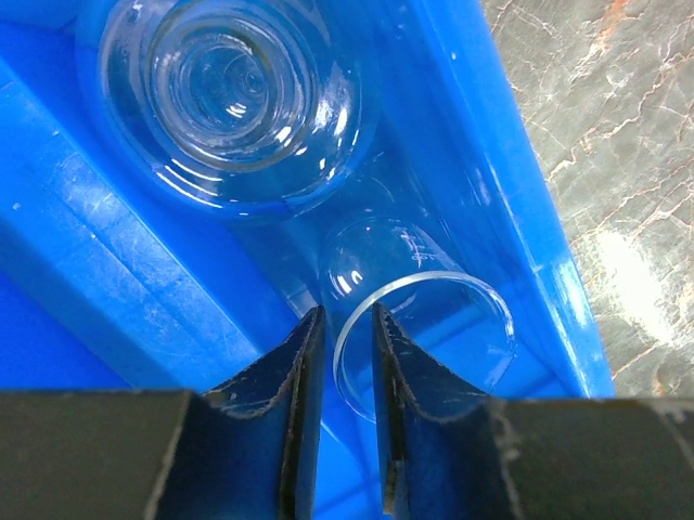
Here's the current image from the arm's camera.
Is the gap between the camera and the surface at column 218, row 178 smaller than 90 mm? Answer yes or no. no
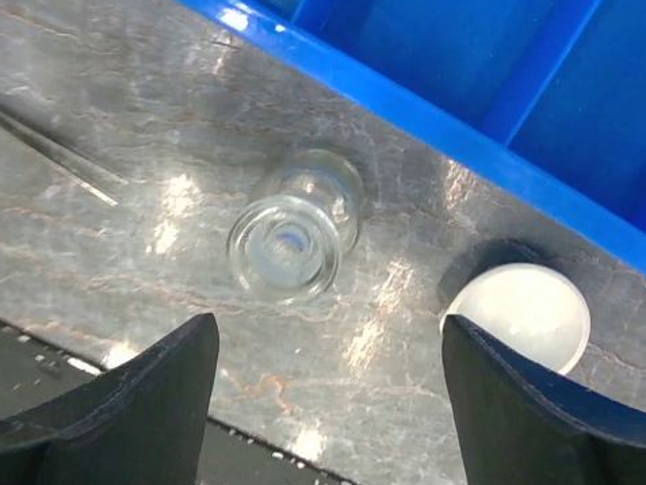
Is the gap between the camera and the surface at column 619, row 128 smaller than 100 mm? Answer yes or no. no
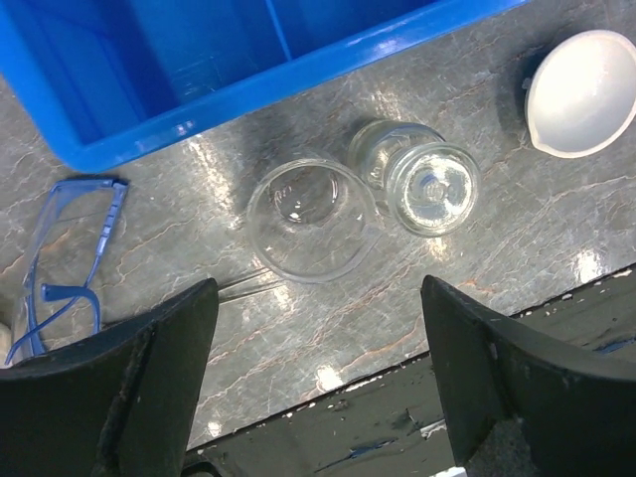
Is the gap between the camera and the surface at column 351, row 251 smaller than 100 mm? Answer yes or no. no
